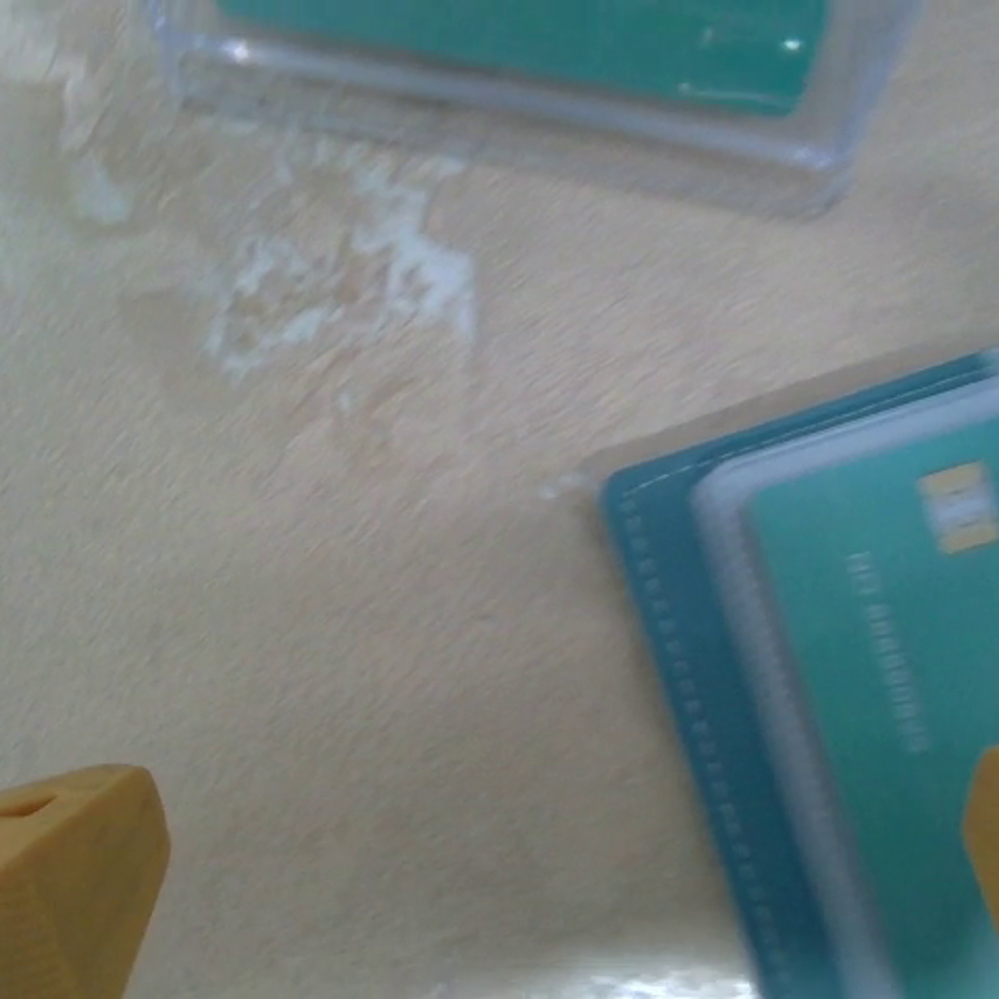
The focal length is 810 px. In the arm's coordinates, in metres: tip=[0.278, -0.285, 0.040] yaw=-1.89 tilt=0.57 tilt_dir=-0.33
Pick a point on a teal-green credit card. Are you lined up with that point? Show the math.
Teal-green credit card: at (712, 53)
Spot straight below the gripper: (555, 750)
Error right in the picture ≈ 0.023 m
Error up in the picture ≈ 0.099 m
Picture right, in the arm's axes = (cos(yaw), sin(yaw)) = (cos(-1.89), sin(-1.89)) = (-0.314, -0.949)
Picture up, in the arm's axes = (-sin(yaw), cos(yaw)) = (0.949, -0.314)
Move = error right × picture right + error up × picture up = 0.023 × (-0.314, -0.949) + 0.099 × (0.949, -0.314) = (0.087, -0.053) m
New position = tip + move = (0.278, -0.285) + (0.087, -0.053) = (0.365, -0.338) m
Length of the move = √(0.087² + (-0.053)²) = 0.102 m
Lined up (within 0.02 m)? 0.102 ≥ 0.02, so no
